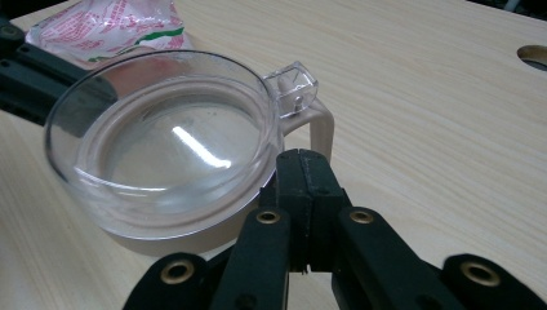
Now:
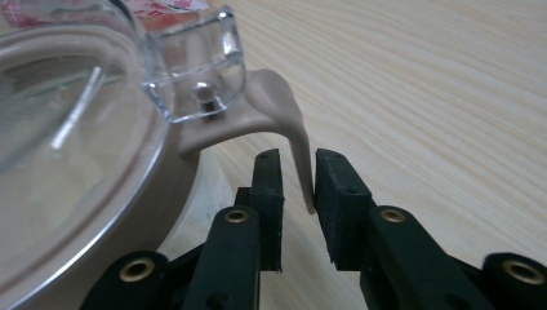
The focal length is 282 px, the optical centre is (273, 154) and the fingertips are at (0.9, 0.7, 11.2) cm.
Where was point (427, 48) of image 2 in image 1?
[362, 82]
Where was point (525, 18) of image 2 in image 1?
[425, 61]
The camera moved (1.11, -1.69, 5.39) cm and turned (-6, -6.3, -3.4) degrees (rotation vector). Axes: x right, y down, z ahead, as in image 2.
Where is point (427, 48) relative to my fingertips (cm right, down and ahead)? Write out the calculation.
Same point in image 1: (362, 82)
Lens distortion: small
Corrected for the turn = (362, 82) rotated by (6, 6.3, 3.4) degrees = (407, 52)
Disparity in x = 407 - 427 = -20 px
Pixels from centre = 407 - 273 = 134 px
Depth = (focal length * move right - pixels from centre * move ahead) / disparity = (282 * 1.11 - 134 * 5.39) / (-20) = (313.02 - 722.26) / (-20) = -409.24 / (-20) = 20.5 cm
Right of the camera ≈ 11.4 cm
Down from the camera ≈ -7.8 cm
From the fingertips = (right, down, depth) - fingertips = (11.4, -7.8, 20.5) - (0.9, 0.7, 11.2) = (10.5, -8.5, 9.3) cm
If I closed now, would that point be between the fingertips? no
